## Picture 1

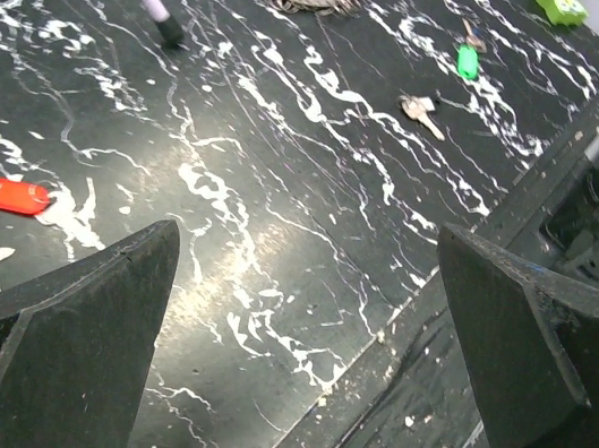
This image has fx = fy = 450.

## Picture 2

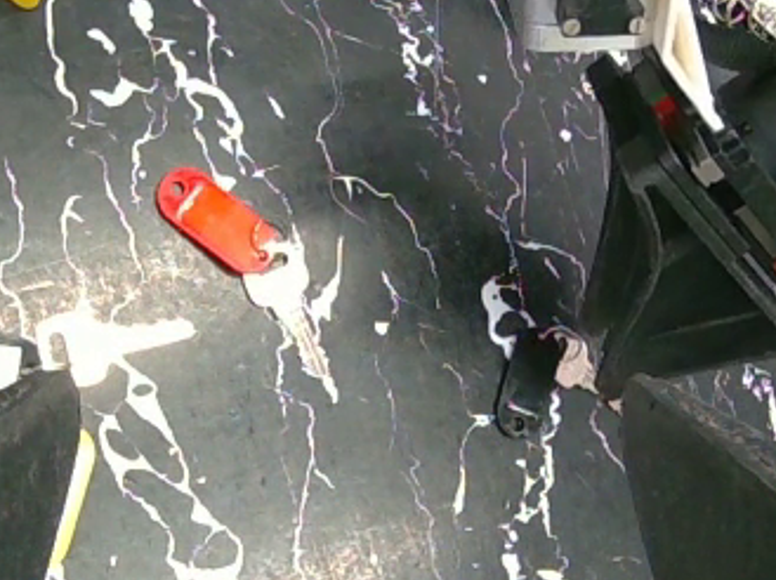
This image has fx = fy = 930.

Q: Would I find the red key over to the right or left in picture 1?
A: left
